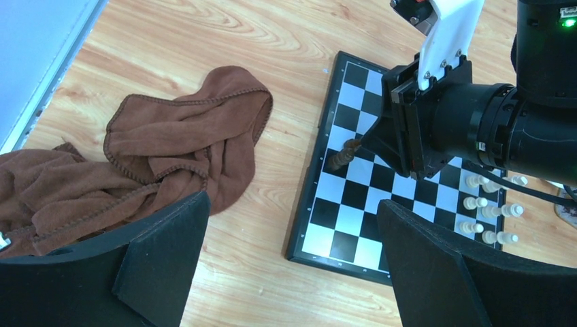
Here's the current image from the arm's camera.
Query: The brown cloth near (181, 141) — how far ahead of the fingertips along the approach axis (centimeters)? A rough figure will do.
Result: 14
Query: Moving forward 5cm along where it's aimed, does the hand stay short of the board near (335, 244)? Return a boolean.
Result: true
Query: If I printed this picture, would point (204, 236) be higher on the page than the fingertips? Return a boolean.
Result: false
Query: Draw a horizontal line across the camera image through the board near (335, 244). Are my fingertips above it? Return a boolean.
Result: true
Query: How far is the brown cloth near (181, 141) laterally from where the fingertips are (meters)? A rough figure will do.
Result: left 0.12
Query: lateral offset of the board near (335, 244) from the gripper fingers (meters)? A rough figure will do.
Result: right 0.05
